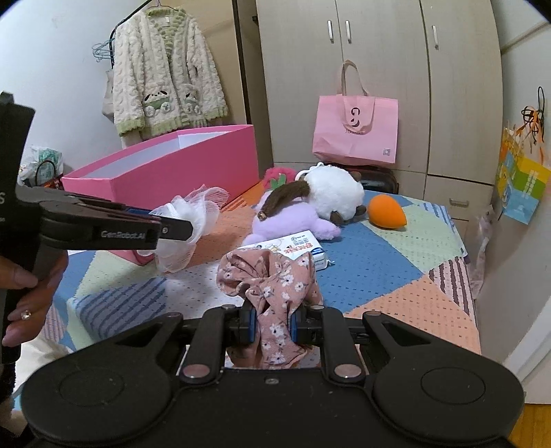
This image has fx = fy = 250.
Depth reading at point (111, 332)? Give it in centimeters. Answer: 19
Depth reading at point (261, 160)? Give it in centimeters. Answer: 138
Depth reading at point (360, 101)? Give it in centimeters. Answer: 82
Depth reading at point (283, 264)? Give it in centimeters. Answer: 13
